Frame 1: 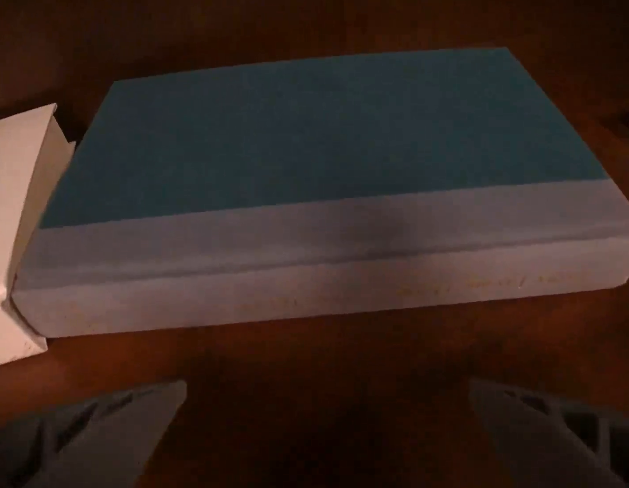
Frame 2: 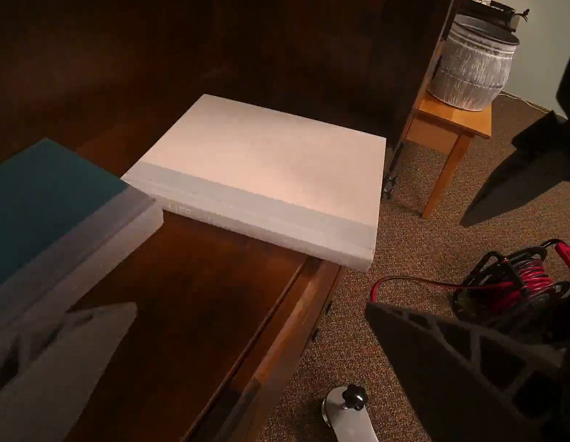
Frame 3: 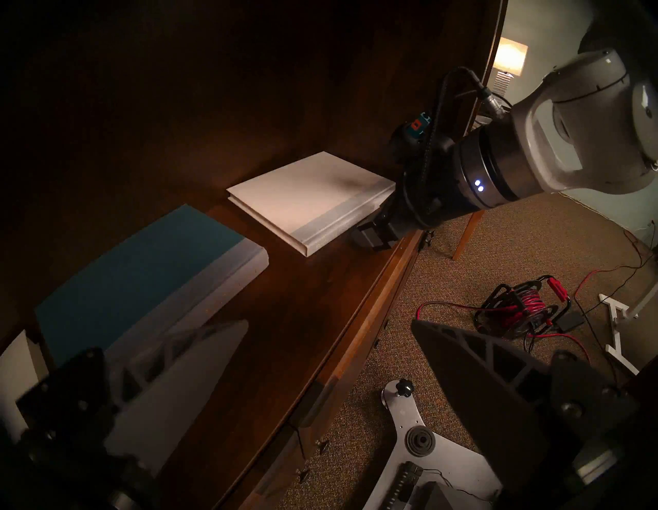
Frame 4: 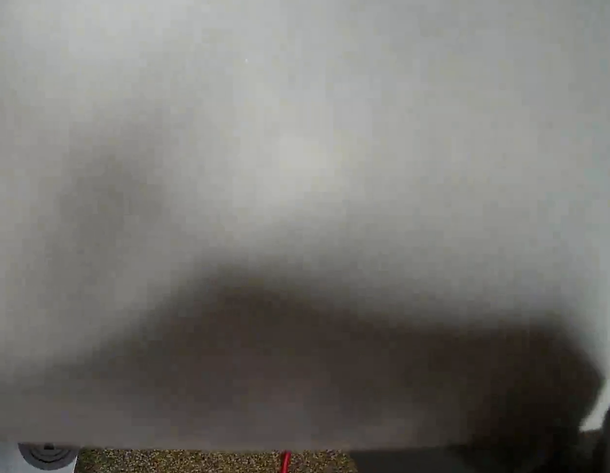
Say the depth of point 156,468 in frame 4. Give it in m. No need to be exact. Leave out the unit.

0.79

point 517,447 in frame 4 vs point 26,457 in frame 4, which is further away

point 26,457 in frame 4

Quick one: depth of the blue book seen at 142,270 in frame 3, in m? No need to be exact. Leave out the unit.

0.26

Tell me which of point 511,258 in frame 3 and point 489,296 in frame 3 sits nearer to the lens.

point 489,296 in frame 3

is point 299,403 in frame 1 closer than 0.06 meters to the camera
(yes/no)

No.

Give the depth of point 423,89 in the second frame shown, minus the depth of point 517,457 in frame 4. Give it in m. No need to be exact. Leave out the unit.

0.39

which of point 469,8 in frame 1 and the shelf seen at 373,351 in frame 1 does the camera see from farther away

point 469,8 in frame 1

